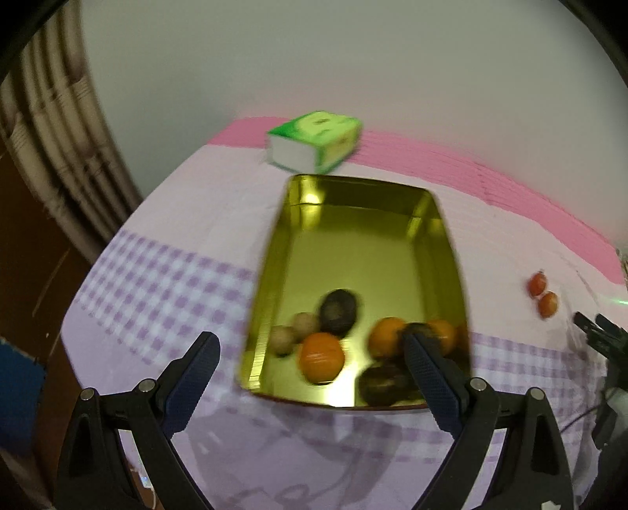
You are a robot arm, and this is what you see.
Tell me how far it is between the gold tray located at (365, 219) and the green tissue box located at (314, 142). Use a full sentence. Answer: Going straight from the gold tray located at (365, 219) to the green tissue box located at (314, 142) covers 12.7 cm.
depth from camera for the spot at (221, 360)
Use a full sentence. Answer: Along the camera's viewing axis, the spot at (221, 360) is 19.6 cm out.
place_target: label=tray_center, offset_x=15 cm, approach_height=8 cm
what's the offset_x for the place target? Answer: The offset_x is 15 cm.
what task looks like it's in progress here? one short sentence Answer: It looks like a robot is sorting or picking and placing fruit with a tray.
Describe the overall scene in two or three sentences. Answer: A shiny gold tray holding several round fruits sits on a table covered with a pink, white and purple checked cloth. A green and white box is behind it, and two small reddish fruits lie on the cloth to the right. Dark gripper fingers reach in from the bottom, with a patterned curtain at the left and a plain wall behind.
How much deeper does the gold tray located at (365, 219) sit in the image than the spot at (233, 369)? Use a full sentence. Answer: The gold tray located at (365, 219) is farther from the camera than the spot at (233, 369) by 9.9 cm.
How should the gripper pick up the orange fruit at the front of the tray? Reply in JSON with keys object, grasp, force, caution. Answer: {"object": "orange fruit at front of tray", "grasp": "close the fingers around its sides from above", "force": "gentle", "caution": "avoid bumping the neighbouring fruit and the tray rim"}
